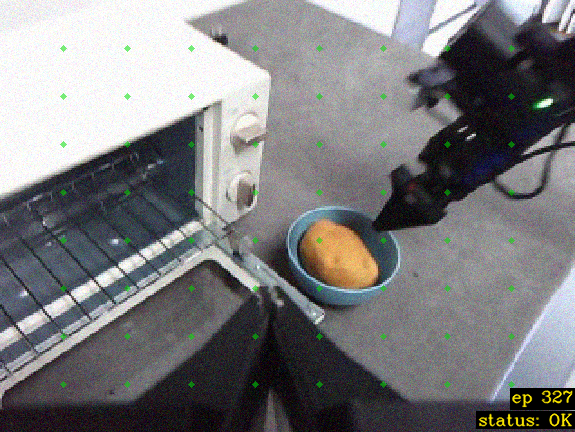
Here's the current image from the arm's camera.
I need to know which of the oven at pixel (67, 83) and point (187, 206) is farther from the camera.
Point (187, 206).

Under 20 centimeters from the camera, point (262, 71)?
No.

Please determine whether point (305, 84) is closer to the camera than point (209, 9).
Yes.

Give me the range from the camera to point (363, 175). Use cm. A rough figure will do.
73 centimeters.

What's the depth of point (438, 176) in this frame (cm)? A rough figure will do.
49 centimeters.

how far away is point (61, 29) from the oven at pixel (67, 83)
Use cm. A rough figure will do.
10 centimeters.

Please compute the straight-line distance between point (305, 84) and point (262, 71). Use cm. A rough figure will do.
42 centimeters.

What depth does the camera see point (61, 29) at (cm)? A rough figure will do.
50 centimeters.

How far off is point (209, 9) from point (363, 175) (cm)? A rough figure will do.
55 centimeters.

